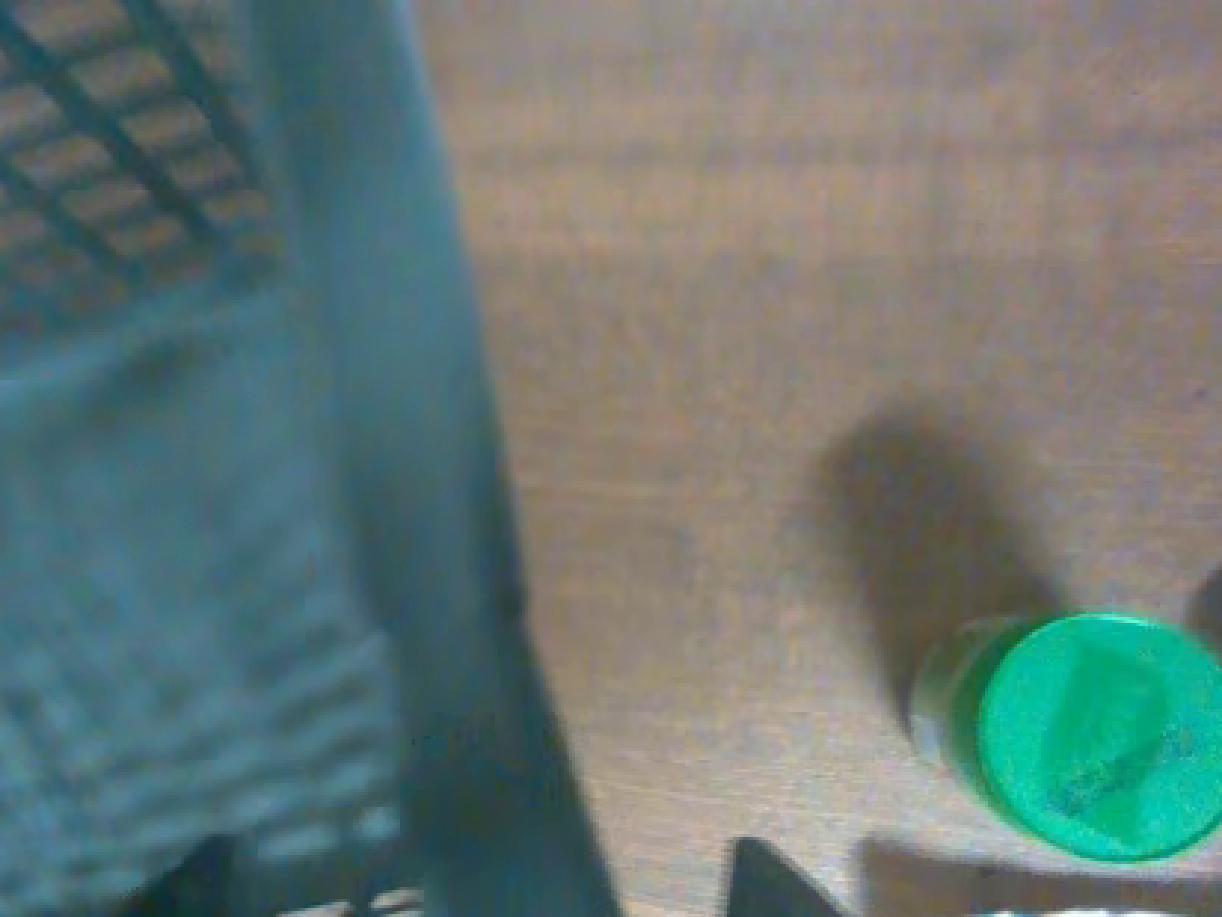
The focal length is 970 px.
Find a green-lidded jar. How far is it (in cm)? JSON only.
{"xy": [1078, 710], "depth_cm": 25.2}
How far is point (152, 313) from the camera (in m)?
0.380
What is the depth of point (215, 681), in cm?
36.3
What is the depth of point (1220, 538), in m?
0.323
